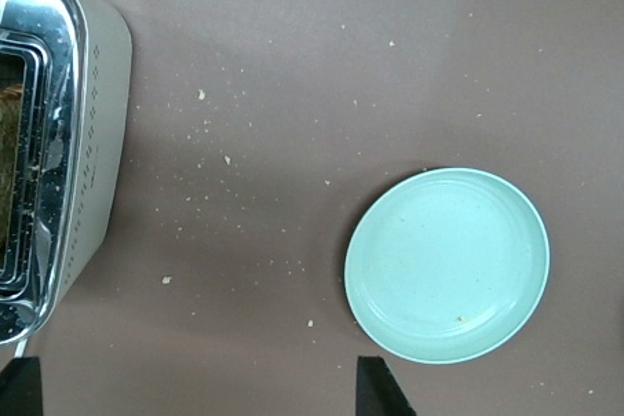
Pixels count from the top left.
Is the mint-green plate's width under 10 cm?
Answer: no
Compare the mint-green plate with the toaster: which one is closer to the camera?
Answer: toaster
